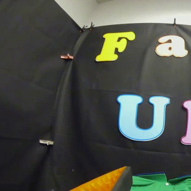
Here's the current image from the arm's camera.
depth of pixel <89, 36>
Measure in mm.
1388 millimeters
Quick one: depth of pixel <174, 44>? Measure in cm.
89.9 centimeters
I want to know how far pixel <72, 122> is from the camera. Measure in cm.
111.9 centimeters
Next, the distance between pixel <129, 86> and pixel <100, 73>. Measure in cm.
28.1 centimeters
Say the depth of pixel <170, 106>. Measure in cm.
78.0 centimeters
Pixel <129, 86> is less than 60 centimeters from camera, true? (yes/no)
no
